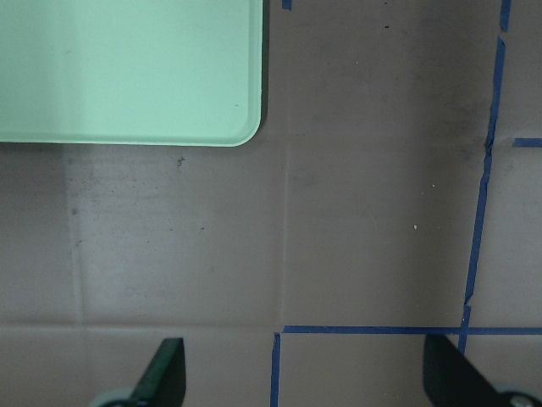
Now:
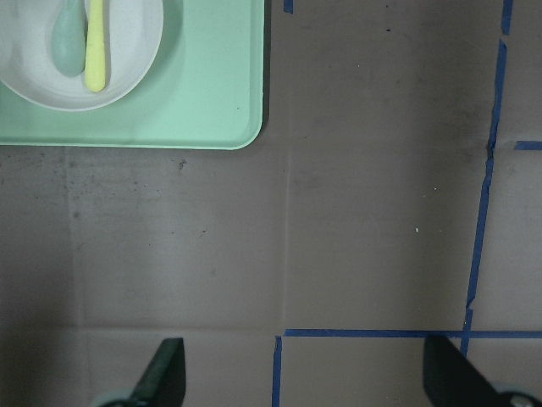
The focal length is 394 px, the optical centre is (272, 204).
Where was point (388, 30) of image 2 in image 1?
[386, 26]
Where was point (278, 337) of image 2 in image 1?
[276, 334]
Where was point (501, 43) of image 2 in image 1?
[500, 40]
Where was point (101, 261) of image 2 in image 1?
[100, 258]
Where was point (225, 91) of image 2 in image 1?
[224, 88]
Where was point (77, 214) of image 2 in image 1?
[76, 211]
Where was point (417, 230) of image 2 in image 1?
[415, 227]
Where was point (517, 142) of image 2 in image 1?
[516, 140]
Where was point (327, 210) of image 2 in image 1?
[325, 207]
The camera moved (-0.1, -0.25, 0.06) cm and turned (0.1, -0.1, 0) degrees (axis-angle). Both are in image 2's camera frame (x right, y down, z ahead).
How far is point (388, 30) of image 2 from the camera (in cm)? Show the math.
Match in image 1: (386, 26)
Lens distortion: small
Corrected for the turn = (386, 26) rotated by (-0.1, 0.1, 0) degrees = (387, 27)
Shift in y = 27 − 30 = -3 px, too small to triangulate
Estimated depth ≈ 42.3 cm
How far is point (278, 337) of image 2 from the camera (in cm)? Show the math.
Match in image 1: (276, 334)
Lens distortion: small
Corrected for the turn = (276, 334) rotated by (-0.1, 0.1, 0) degrees = (277, 335)
Shift in y = 335 − 337 = -2 px, too small to triangulate
Estimated depth ≈ 49.3 cm
